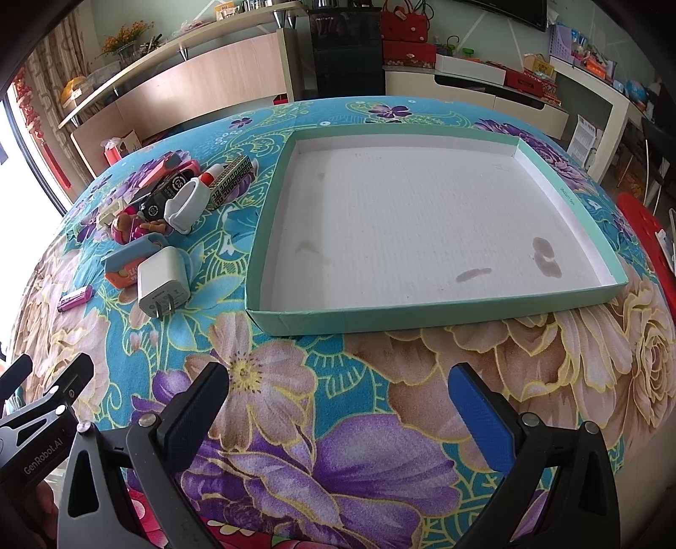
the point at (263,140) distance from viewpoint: 30.7 centimeters.
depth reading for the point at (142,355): 14.8 centimeters.
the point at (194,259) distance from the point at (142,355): 9.3 centimeters.
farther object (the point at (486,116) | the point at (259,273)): The point at (486,116).
